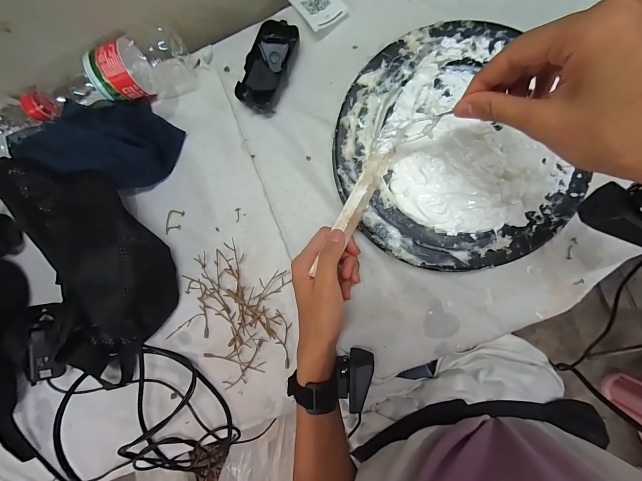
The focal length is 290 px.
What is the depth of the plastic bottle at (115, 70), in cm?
36.5
